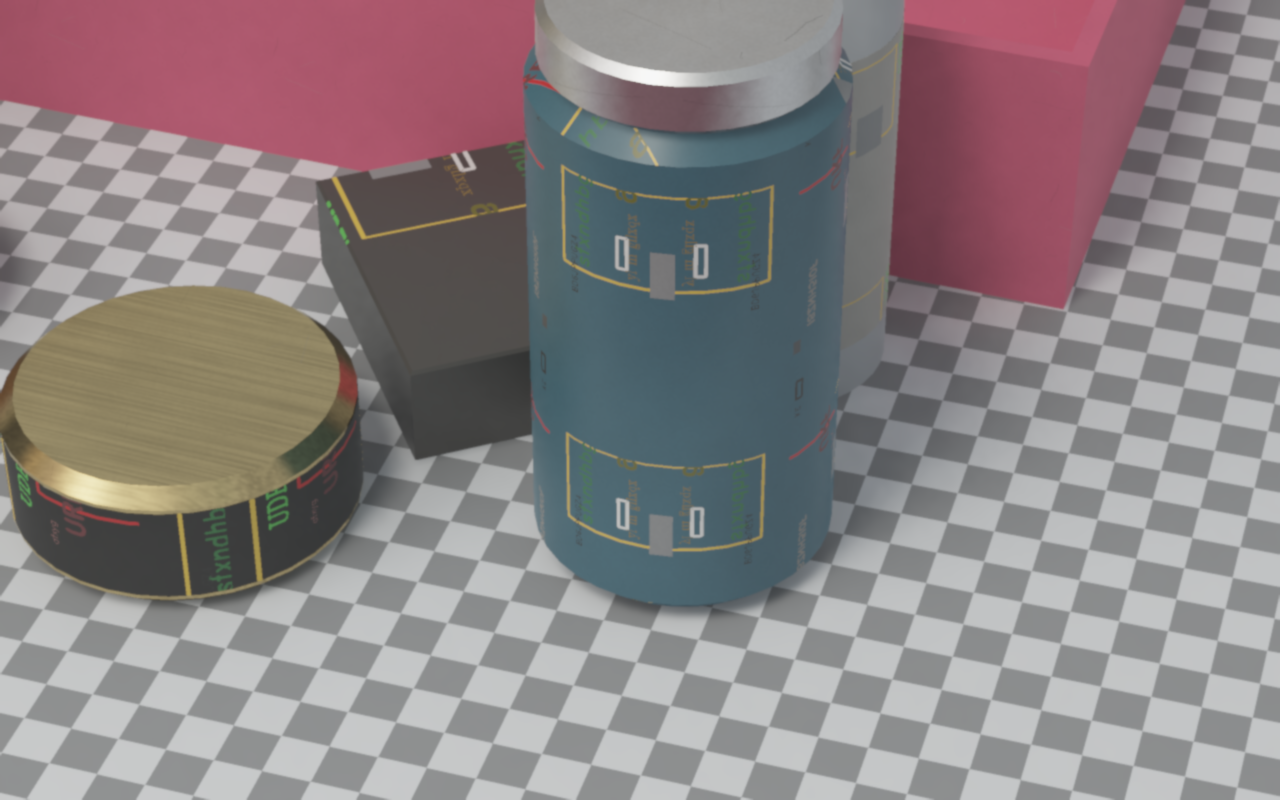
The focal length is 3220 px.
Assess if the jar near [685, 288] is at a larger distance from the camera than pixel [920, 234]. no
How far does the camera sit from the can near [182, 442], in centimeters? 74.4cm
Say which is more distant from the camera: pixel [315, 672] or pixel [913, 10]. pixel [913, 10]
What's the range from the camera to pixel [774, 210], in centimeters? 68.1cm
